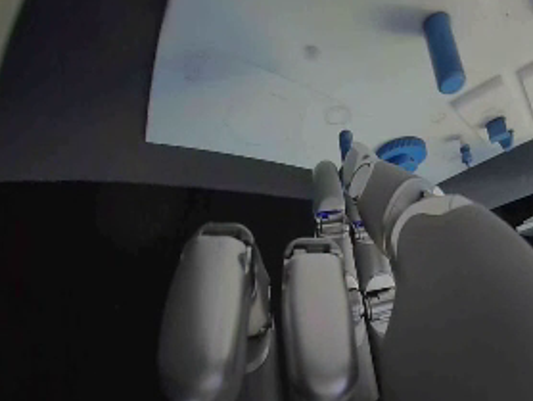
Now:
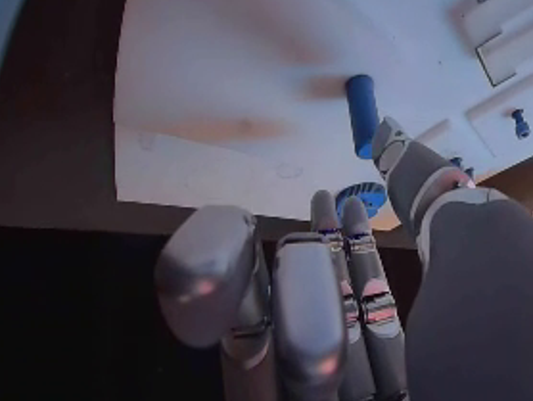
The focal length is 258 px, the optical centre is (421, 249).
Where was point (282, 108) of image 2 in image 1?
[353, 39]
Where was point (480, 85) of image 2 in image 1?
out of view
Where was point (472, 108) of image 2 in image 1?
[526, 66]
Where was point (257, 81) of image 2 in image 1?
[334, 5]
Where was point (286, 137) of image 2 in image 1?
[348, 73]
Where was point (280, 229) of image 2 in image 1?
[315, 184]
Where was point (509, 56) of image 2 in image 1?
out of view
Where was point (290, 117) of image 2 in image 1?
[357, 51]
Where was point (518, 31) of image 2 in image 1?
out of view
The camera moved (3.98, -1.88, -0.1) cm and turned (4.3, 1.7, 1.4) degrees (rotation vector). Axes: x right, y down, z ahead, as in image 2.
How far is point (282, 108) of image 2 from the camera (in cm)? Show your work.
In image 1: (353, 39)
Lens distortion: too large to triangulate
Estimated depth: about 13.9 cm
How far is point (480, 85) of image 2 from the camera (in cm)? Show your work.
In image 1: out of view, so can't triangulate
Estimated depth: about 18.4 cm
